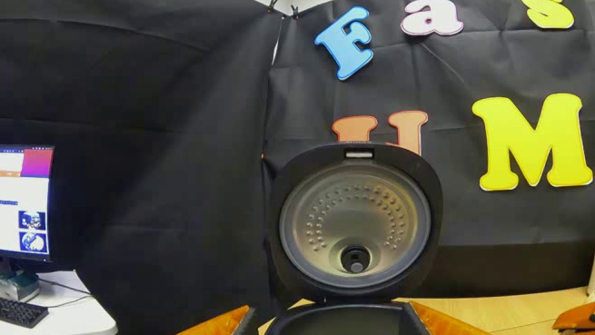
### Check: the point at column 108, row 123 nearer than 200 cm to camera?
Yes

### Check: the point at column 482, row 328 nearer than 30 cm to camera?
No

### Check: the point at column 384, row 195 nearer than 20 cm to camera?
No

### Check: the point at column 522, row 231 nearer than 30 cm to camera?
No

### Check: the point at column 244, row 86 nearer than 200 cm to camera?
Yes

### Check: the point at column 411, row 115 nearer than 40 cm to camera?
No

